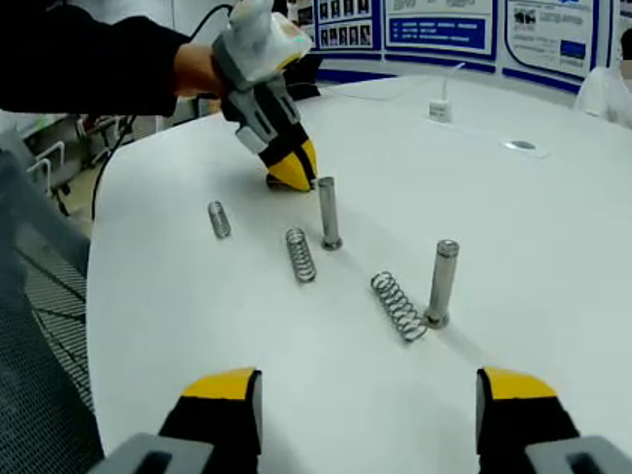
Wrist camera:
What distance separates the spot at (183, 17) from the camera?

roughly 317.1cm

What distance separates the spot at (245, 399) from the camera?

roughly 8.8cm

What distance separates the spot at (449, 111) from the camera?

roughly 50.7cm

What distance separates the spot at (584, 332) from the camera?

roughly 14.1cm

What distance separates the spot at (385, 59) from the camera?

roughly 260.4cm

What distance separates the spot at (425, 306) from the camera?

roughly 18.8cm

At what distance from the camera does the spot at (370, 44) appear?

roughly 267.0cm

